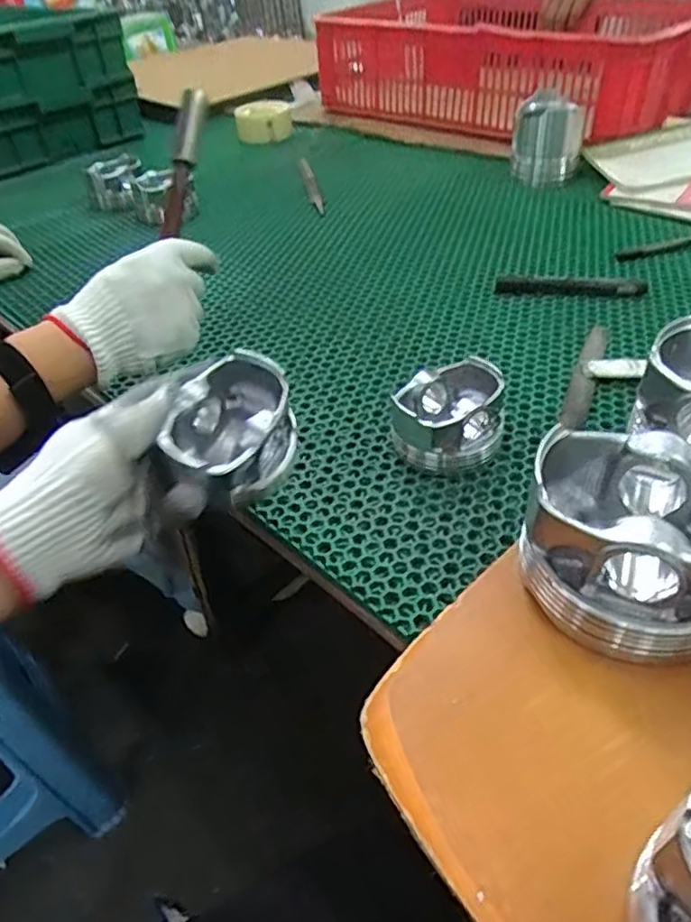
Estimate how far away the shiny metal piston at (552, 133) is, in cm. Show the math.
Opposite edges: (547, 89), (547, 187)
True size ≈ 13.6 cm
Apparent size = 187 - 89 = 98 px
Focal length ≈ 640 px
Distance = focal length * true size / apparent size = 640 * 13.6 / 98 = 88.8 cm
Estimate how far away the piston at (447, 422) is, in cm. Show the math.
Opposite edges: (447, 365), (447, 474)
True size ≈ 8.1 cm
Apparent size = 474 - 365 = 109 px
Distance = focal length * true size / apparent size = 640 * 8.1 / 109 = 47.6 cm
